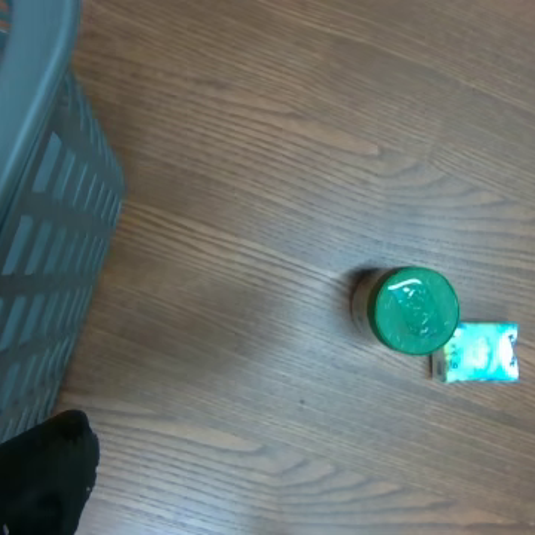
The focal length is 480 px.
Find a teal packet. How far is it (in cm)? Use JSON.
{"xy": [476, 357], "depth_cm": 41.6}
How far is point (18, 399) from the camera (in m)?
0.265
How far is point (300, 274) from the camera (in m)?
0.426
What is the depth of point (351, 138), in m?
0.437
